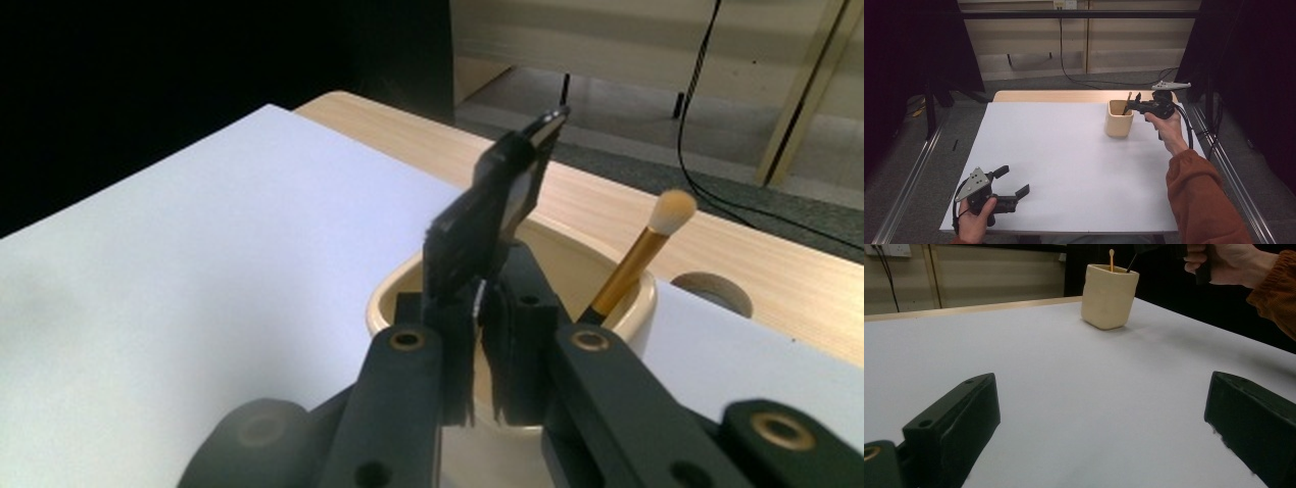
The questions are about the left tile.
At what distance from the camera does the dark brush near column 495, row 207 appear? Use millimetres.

about 75 millimetres

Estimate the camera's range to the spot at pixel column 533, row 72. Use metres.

about 1.968 metres

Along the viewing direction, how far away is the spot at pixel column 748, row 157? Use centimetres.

about 132.3 centimetres

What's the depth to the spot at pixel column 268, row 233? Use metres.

about 0.379 metres

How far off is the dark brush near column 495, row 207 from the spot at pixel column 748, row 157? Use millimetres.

about 1584 millimetres

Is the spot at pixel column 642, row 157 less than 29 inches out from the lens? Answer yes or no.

no

